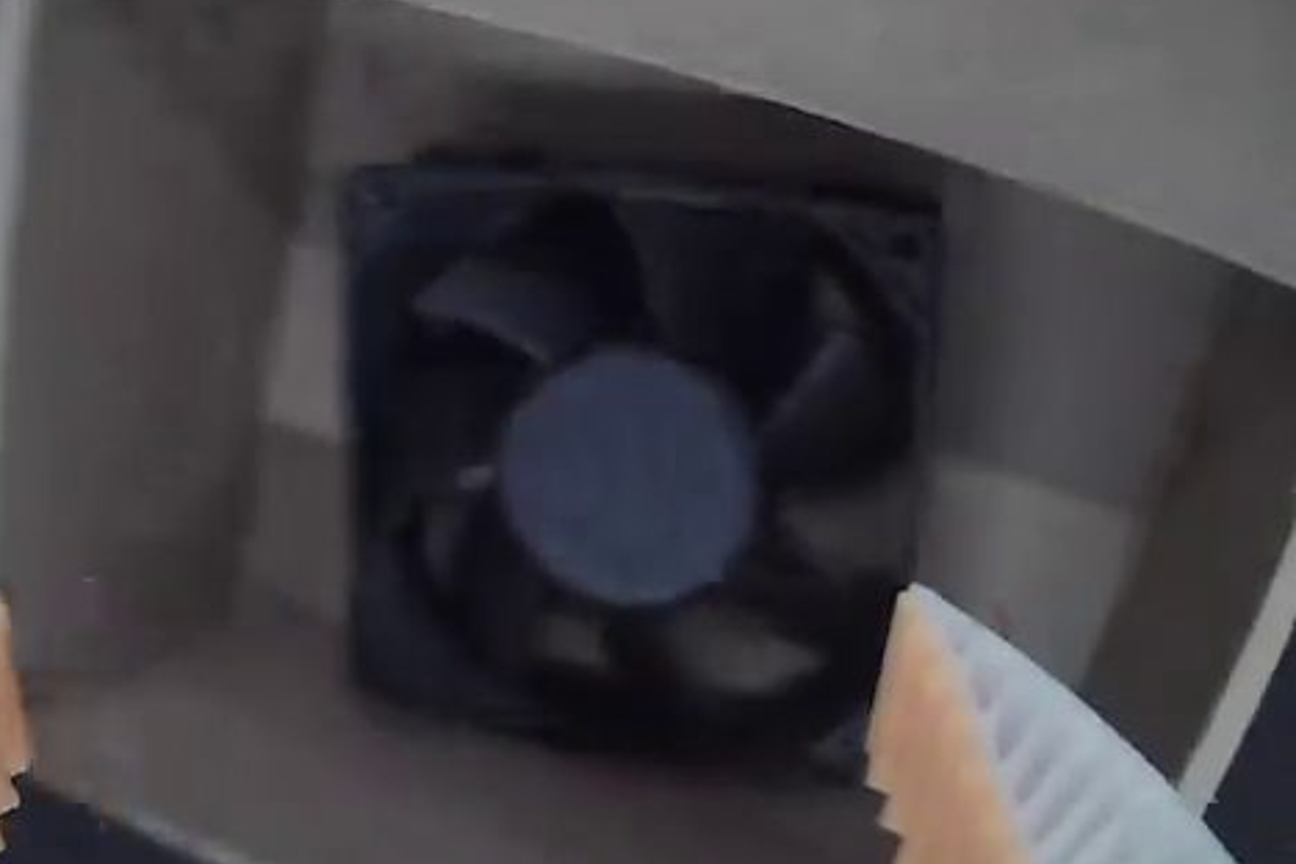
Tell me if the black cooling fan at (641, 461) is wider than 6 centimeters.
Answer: yes
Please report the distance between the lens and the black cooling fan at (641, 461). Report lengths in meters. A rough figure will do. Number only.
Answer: 0.24
